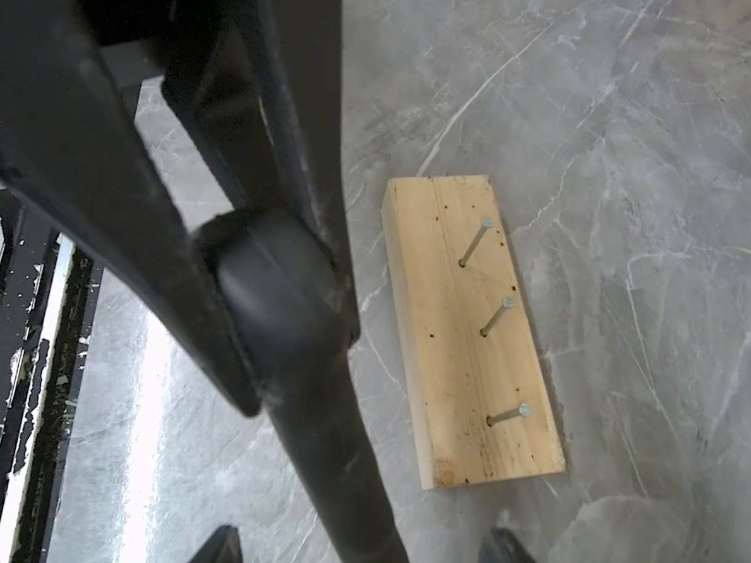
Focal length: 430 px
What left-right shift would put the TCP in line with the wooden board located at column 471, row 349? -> 70 millimetres to the right.
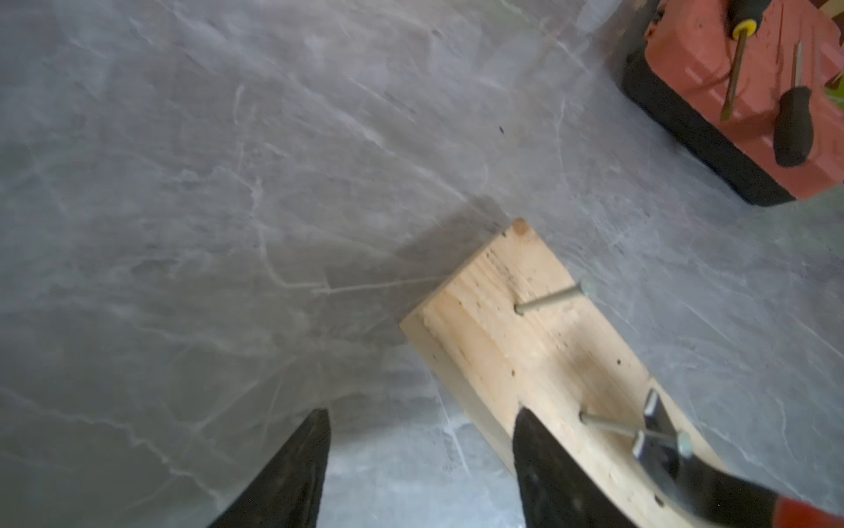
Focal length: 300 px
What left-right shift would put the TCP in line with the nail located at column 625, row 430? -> 79 millimetres to the right.
